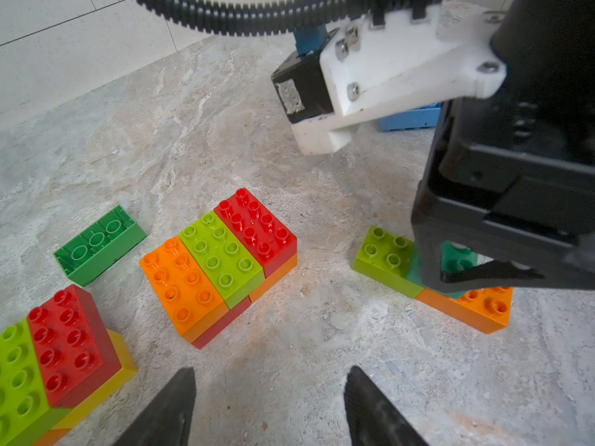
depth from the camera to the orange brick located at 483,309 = 166mm
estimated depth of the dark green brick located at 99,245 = 191mm
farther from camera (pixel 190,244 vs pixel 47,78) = pixel 47,78
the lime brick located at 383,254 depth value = 188mm
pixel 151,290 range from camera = 190mm
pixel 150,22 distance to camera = 401mm
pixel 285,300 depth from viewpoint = 186mm
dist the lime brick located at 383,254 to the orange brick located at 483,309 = 64mm
